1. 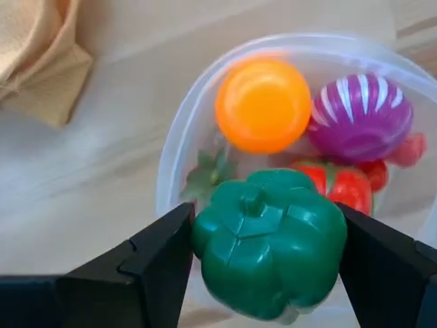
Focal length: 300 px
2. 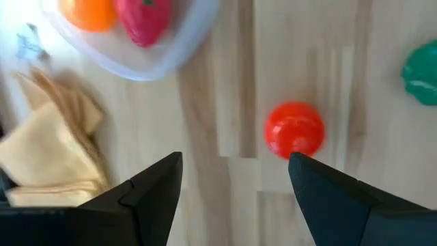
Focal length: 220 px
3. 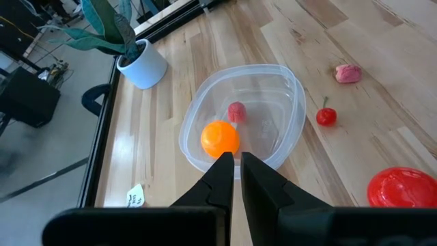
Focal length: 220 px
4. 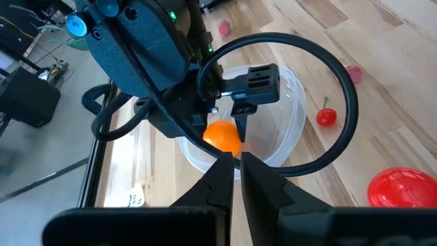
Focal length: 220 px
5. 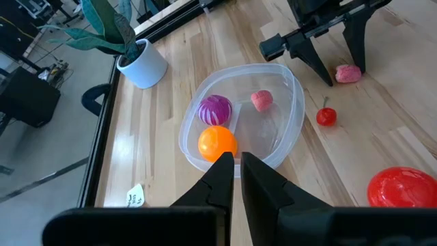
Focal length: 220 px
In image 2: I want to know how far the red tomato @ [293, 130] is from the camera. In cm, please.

Approximately 19.1 cm.

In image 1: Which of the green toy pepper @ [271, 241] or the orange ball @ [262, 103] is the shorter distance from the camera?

The green toy pepper, it seems.

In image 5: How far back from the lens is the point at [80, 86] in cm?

Close to 315.7 cm.

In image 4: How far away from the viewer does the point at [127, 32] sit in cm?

Depth: 14.2 cm.

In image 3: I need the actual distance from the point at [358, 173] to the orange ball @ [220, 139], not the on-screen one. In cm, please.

I'd say 16.3 cm.

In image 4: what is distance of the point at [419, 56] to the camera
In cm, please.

27.0 cm or so.

